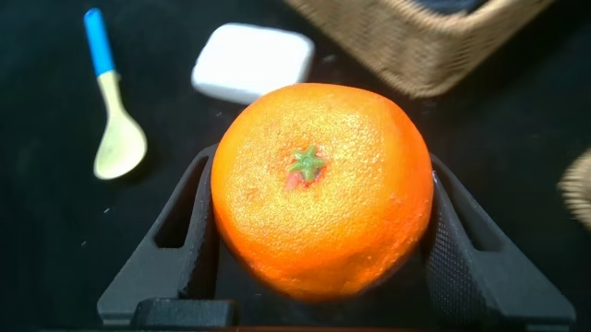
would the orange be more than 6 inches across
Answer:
no
